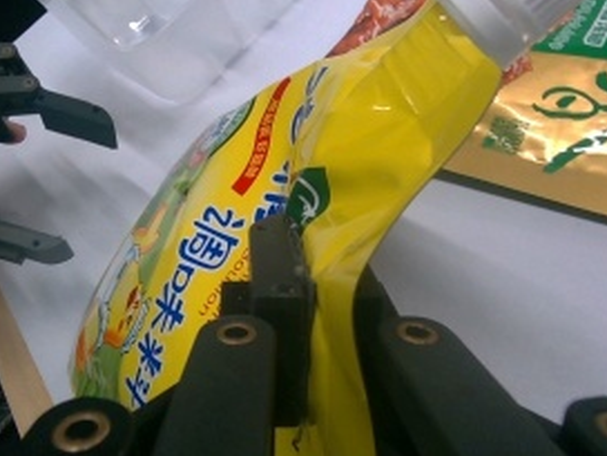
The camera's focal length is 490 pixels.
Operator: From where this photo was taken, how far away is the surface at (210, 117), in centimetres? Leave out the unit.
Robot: 27.4
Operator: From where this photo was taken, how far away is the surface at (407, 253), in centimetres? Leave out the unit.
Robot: 18.6
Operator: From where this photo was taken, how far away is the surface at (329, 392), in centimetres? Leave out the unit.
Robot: 7.8
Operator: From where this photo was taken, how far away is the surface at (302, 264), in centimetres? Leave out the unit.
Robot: 8.6
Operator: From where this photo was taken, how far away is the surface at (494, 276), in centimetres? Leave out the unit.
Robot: 17.1
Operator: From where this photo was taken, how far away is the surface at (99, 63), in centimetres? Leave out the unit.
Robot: 36.1
